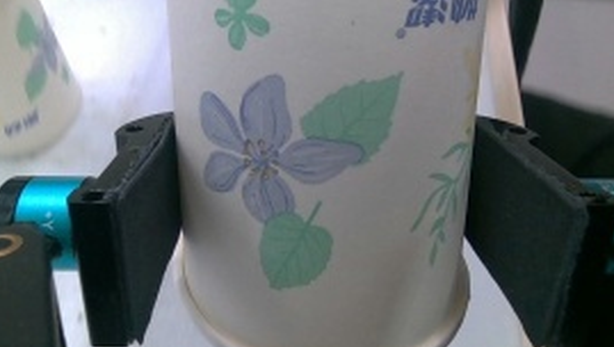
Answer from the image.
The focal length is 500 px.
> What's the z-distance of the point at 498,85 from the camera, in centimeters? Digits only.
22.5
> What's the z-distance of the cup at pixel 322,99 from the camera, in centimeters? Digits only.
7.1
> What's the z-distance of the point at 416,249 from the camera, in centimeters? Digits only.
8.5
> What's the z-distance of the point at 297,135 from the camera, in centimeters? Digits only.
7.4
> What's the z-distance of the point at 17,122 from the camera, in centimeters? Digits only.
19.0
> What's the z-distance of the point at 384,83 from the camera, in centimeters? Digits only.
7.0
